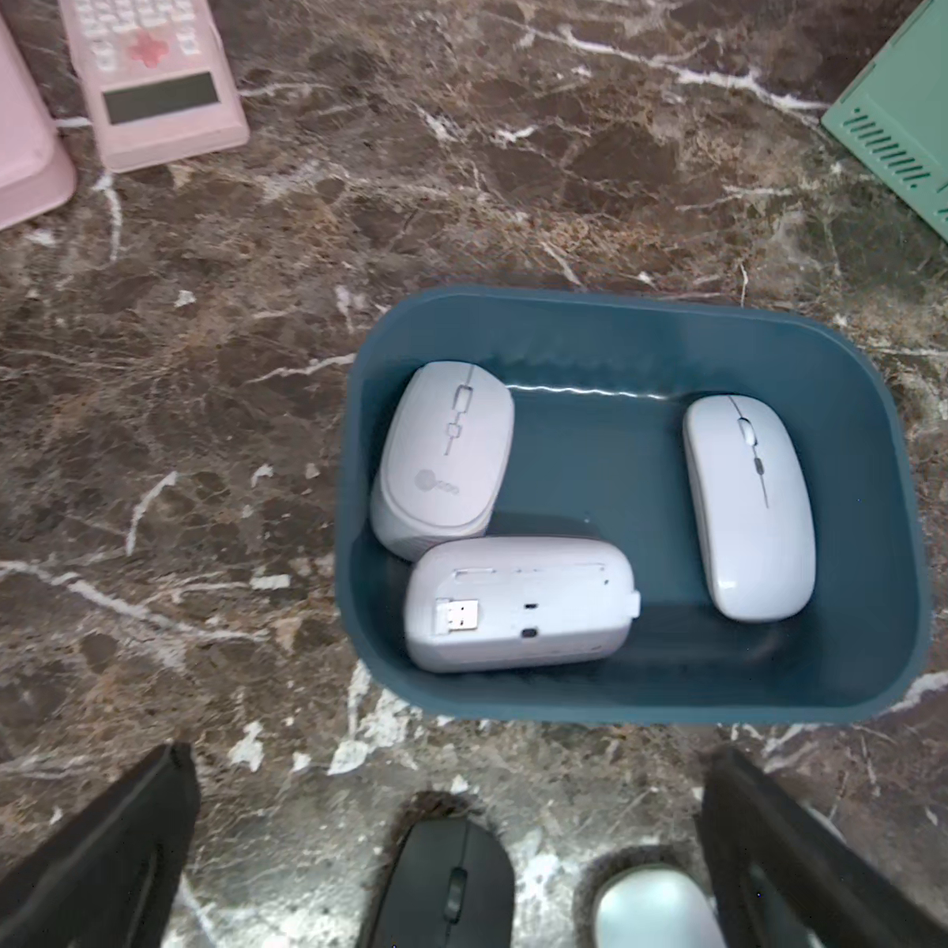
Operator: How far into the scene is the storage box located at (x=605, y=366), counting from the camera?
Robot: The camera sees the storage box located at (x=605, y=366) at a depth of 0.281m.
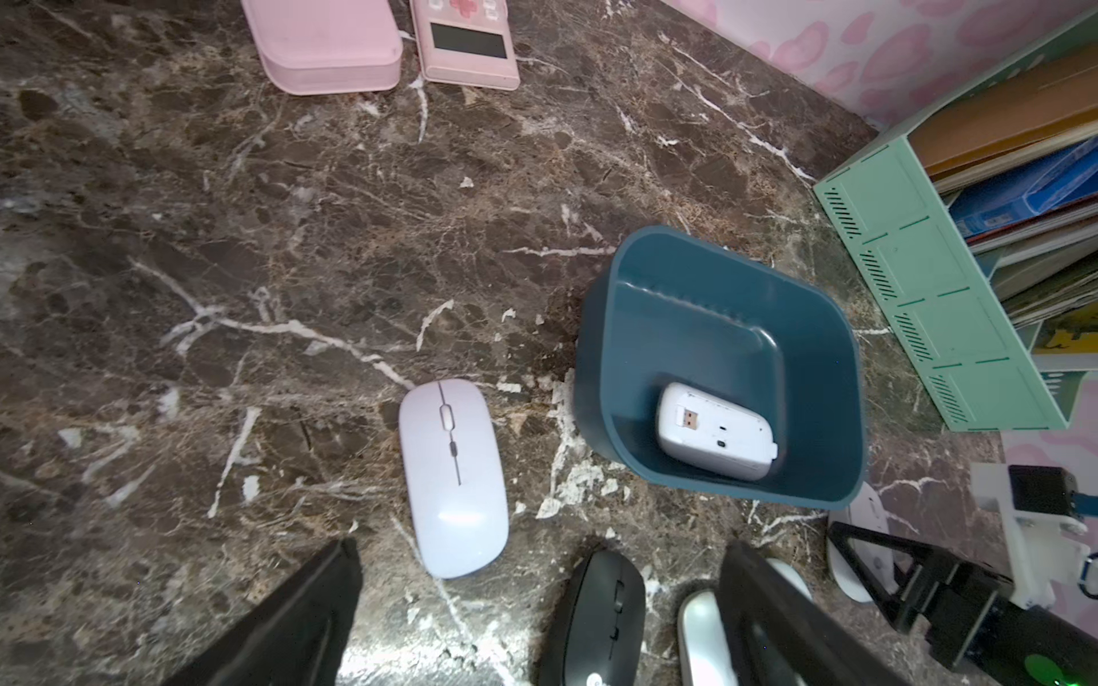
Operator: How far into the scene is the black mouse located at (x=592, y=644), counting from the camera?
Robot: The camera sees the black mouse located at (x=592, y=644) at a depth of 0.236m.
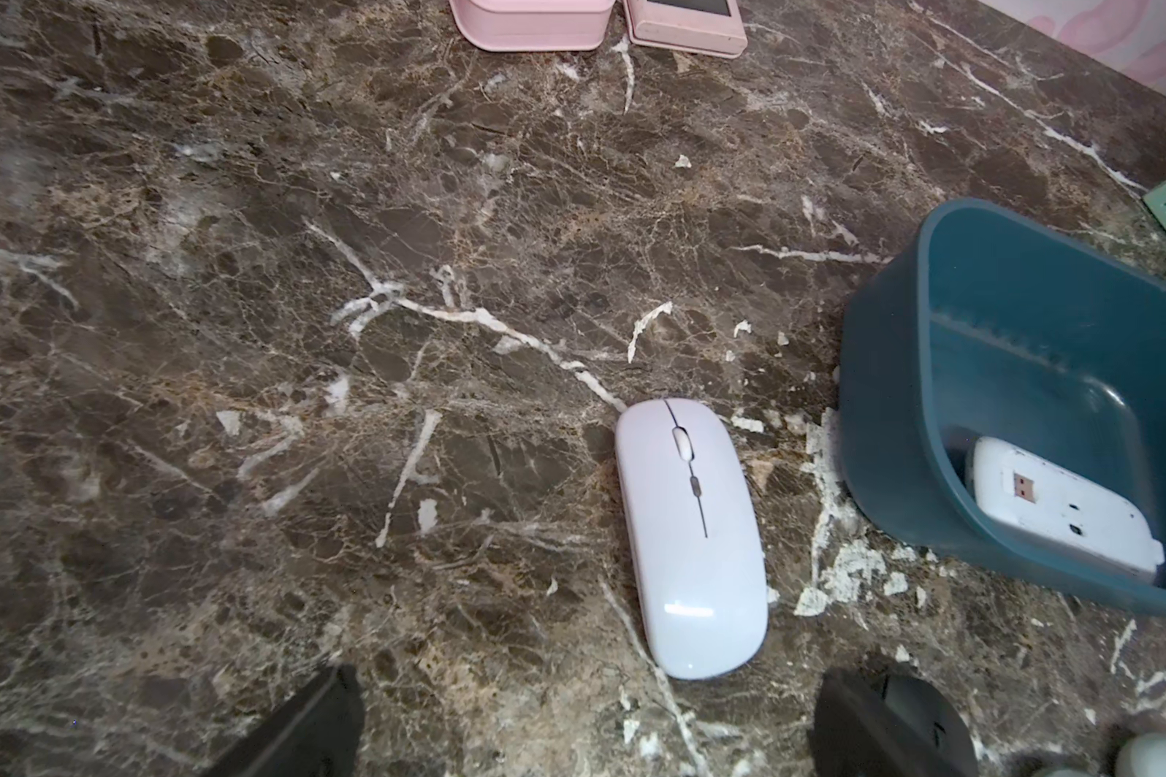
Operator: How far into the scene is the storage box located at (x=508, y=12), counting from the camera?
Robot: The camera sees the storage box located at (x=508, y=12) at a depth of 0.255m.
